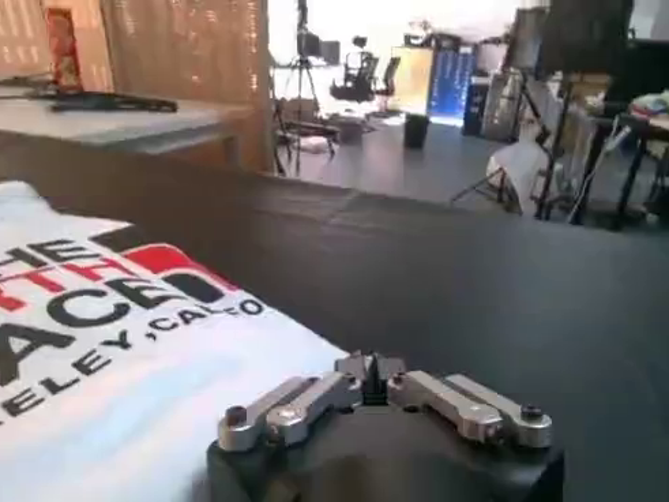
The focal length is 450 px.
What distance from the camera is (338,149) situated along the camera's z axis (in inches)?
187.02

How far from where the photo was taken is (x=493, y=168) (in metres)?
3.505

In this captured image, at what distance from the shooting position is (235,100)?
4.344ft

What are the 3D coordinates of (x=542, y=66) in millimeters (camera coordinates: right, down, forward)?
(894, -790, 1903)

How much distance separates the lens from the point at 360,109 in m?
6.329

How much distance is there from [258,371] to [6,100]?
3.735ft

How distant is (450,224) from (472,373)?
231mm

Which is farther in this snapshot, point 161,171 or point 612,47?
point 612,47

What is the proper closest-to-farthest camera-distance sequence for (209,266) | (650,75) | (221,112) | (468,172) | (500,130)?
(209,266) → (221,112) → (650,75) → (468,172) → (500,130)

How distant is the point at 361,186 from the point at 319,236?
3118 millimetres

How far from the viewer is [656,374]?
23.2cm

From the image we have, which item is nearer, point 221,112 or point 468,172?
point 221,112

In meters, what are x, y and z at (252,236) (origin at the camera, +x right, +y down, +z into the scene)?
(-0.067, -0.012, 0.375)

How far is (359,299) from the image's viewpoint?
286mm

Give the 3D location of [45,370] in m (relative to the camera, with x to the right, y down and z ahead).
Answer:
(-0.124, 0.051, 0.195)

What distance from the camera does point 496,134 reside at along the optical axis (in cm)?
589.8

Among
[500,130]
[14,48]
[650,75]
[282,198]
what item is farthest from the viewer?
[500,130]

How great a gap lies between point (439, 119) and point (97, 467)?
7171 mm

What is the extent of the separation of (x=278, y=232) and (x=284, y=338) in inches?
6.53

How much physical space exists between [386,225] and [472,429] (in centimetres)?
30.0

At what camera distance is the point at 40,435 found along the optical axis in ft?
0.541

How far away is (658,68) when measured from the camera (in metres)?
2.983
